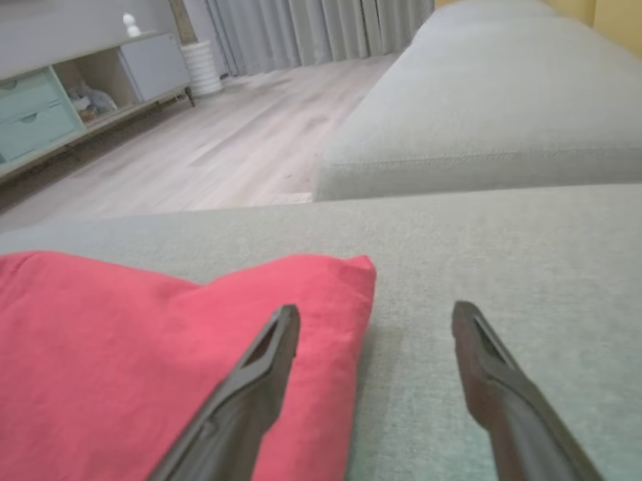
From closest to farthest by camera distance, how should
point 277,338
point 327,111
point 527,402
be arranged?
point 527,402 < point 277,338 < point 327,111

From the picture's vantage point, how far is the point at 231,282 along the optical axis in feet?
0.610

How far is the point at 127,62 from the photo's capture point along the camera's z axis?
247.2cm

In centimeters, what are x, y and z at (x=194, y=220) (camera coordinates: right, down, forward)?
(-12.3, -1.8, 39.2)

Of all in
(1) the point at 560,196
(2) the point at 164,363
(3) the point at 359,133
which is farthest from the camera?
(3) the point at 359,133

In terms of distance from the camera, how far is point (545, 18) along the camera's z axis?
1.107m

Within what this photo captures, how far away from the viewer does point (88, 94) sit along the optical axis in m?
2.454

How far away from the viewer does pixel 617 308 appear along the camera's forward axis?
0.537 feet

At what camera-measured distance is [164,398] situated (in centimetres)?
14.7

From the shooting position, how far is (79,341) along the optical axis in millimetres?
173

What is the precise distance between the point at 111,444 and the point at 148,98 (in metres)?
2.829

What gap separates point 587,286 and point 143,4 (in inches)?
141.67

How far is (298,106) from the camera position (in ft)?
7.764

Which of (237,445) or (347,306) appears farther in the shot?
(347,306)

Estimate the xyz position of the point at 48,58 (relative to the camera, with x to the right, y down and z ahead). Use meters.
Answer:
(-1.523, -1.017, 2.390)

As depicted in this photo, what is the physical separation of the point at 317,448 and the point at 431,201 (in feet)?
0.788

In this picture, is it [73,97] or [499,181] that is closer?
[499,181]

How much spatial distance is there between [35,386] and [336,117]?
197.1 cm

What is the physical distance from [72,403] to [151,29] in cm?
353.8

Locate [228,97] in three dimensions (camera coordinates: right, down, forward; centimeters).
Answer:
(-67.3, -105.2, 305.0)

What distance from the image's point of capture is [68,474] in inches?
5.45

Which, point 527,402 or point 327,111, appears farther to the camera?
point 327,111

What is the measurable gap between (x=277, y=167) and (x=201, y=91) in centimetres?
202.1
